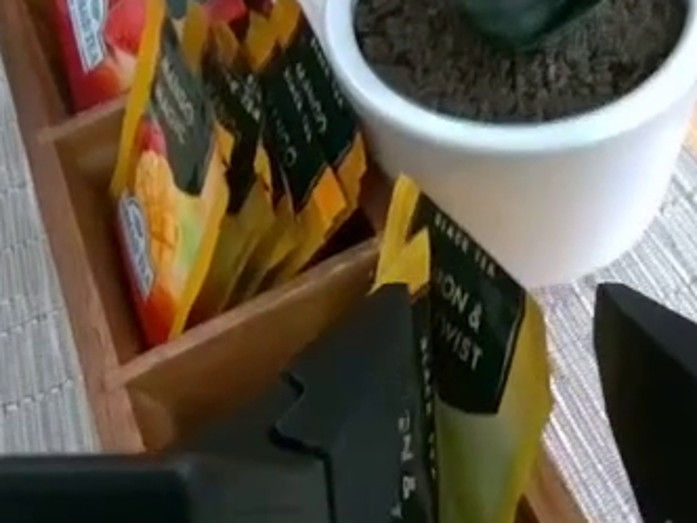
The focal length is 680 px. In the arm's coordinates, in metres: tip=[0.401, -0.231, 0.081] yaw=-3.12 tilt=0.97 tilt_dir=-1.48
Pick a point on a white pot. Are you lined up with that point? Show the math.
White pot: at (542, 171)
Going straight down, the gripper lands at: (514, 308)
Gap right in the image ≈ 0.008 m
Gap up in the image ≈ 0.038 m
Image right, in the arm's axes = (cos(yaw), sin(yaw)) = (cos(-3.12), sin(-3.12)) = (-1.000, -0.022)
Image up, in the arm's axes = (-sin(yaw), cos(yaw)) = (0.022, -1.000)
Move = gap right · image right + gap up · image up = 0.008 · (-1.000, -0.022) + 0.038 · (0.022, -1.000) = (-0.007, -0.038) m
Goal = tip + move = (0.401, -0.231) + (-0.007, -0.038) = (0.394, -0.269) m
Length of the move = √((-0.007)² + (-0.038)²) = 0.039 m
Lined up (within 0.02 m)? 0.039 ≥ 0.02, so no
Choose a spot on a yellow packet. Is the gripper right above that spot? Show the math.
Yellow packet: at (469, 368)
Going straight down, the gripper lands at: (514, 308)
Gap right in the image ≈ -0.007 m
Gap up in the image ≈ -0.008 m
Image right, in the arm's axes = (cos(yaw), sin(yaw)) = (cos(-3.12), sin(-3.12)) = (-1.000, -0.022)
Image up, in the arm's axes = (-sin(yaw), cos(yaw)) = (0.022, -1.000)
Move = gap right · image right + gap up · image up = -0.007 · (-1.000, -0.022) + (-0.008) · (0.022, -1.000) = (0.007, 0.008) m
Goal = tip + move = (0.401, -0.231) + (0.007, 0.008) = (0.408, -0.223) m
Length of the move = √(0.007² + 0.008²) = 0.011 m
Lined up (within 0.02 m)? 0.011 < 0.02, so yes
